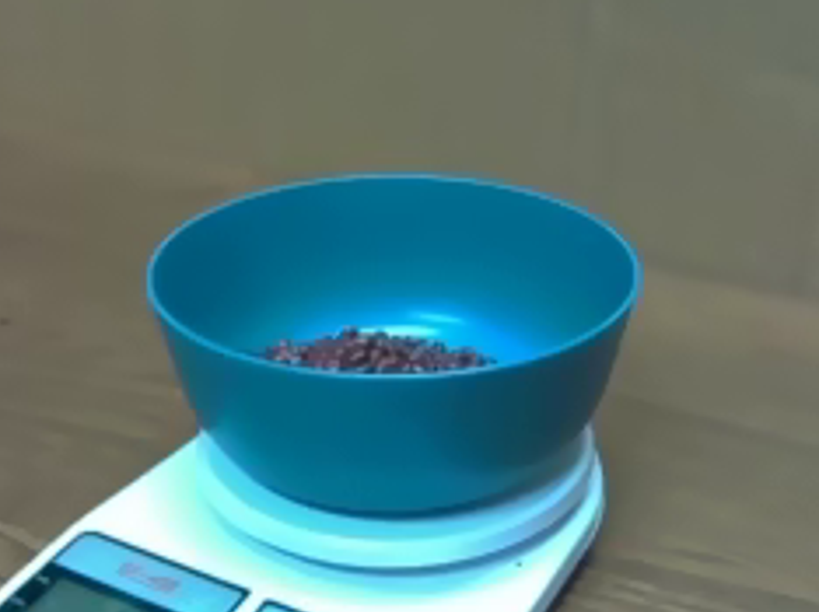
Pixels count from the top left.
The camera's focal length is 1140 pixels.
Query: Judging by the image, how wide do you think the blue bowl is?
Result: 13.6cm
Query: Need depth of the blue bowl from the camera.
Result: Estimated at 46.7cm.
